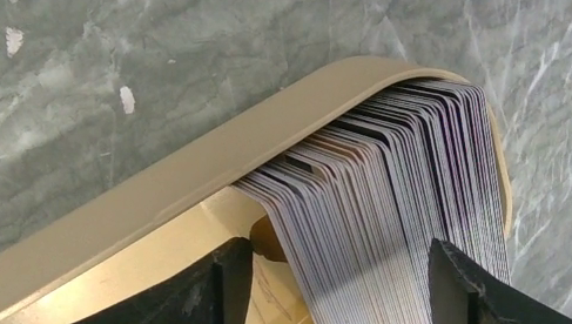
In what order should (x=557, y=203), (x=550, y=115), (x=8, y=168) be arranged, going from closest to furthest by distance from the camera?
(x=8, y=168) < (x=550, y=115) < (x=557, y=203)

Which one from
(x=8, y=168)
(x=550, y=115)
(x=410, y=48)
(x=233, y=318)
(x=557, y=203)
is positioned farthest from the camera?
(x=557, y=203)

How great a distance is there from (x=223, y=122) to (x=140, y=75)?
3.0cm

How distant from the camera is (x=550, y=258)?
277 millimetres

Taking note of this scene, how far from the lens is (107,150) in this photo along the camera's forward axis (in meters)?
0.166

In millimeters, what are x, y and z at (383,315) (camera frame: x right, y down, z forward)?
(30, 47, 153)

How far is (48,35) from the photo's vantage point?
151 mm

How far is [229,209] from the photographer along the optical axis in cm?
18.5

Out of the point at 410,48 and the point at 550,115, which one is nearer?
the point at 410,48

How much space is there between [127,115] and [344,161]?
0.237 feet

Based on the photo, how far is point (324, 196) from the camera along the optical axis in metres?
0.132

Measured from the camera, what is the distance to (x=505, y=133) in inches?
9.08

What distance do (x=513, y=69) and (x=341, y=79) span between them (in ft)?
0.348

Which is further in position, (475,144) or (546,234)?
(546,234)

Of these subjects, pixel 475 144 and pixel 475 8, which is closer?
pixel 475 144

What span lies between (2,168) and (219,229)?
0.068 m

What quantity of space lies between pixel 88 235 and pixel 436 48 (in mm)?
142

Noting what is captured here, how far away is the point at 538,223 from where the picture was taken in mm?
262

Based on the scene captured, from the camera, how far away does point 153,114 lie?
0.168m

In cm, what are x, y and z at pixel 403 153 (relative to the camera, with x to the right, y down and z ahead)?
(3.2, -0.2, 13.8)

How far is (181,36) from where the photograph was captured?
164 millimetres

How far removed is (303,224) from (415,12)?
0.341ft

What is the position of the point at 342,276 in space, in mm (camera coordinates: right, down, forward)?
(16, 32, 142)
